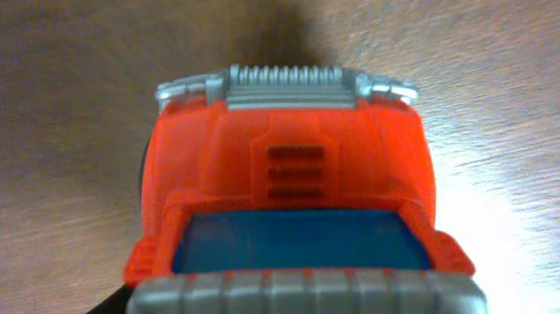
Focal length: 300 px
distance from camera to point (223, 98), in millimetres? 70 mm
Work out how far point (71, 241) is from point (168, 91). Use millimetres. 88 mm
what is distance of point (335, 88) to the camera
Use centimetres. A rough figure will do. 7 cm
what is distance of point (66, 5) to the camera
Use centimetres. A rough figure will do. 9 cm
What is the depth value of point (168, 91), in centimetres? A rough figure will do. 8 cm
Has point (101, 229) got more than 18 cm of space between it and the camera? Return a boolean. False
